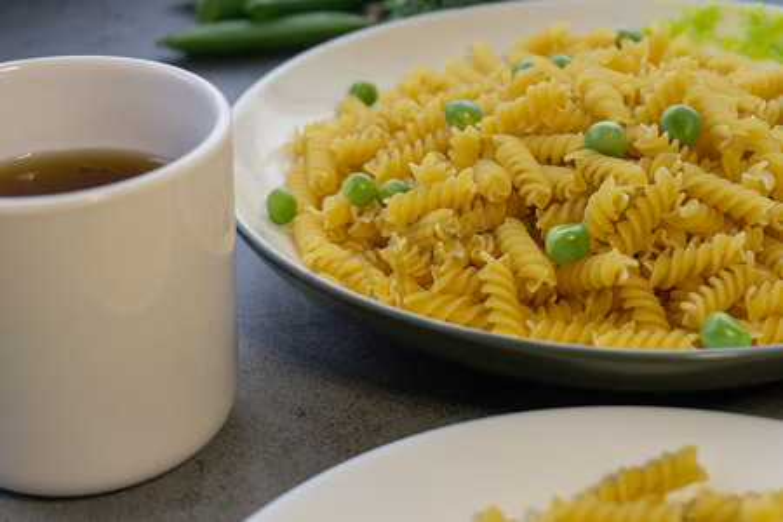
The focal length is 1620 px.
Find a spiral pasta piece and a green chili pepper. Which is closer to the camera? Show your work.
Spiral pasta piece: at (430, 199), depth ≈ 48.5 cm
Green chili pepper: at (265, 33), depth ≈ 75.7 cm
Comparison: 48.5 < 75.7
Closer: spiral pasta piece
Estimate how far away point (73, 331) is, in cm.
40.2
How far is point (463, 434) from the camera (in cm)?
41.9
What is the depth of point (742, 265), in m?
0.463
